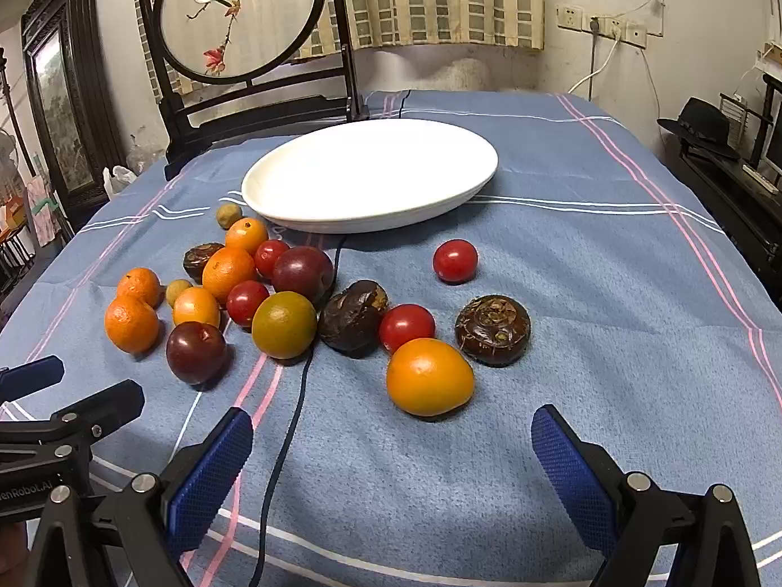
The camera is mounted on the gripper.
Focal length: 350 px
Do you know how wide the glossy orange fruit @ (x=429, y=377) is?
About 40 millimetres across.

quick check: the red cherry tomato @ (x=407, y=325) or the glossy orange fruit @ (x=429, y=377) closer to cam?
The glossy orange fruit, it seems.

